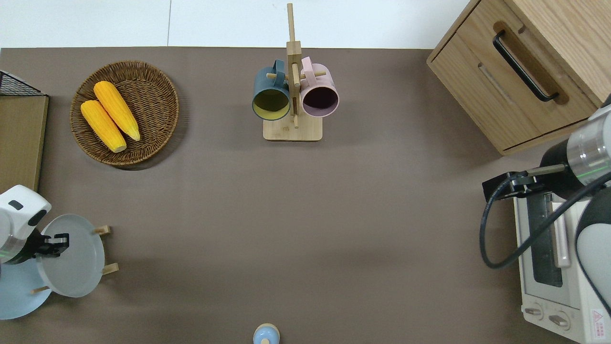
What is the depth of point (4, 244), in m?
0.50
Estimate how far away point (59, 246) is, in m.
0.64
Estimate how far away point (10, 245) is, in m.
0.52
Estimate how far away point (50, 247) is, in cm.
66.8
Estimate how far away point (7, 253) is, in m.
0.52
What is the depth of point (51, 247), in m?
0.67
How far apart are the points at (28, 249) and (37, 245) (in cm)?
2.1
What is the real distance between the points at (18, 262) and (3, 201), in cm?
11.5
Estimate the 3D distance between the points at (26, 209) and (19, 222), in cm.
2.4
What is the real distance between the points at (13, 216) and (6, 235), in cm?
3.8
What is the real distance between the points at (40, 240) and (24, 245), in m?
0.04
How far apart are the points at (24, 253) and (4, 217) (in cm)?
9.5
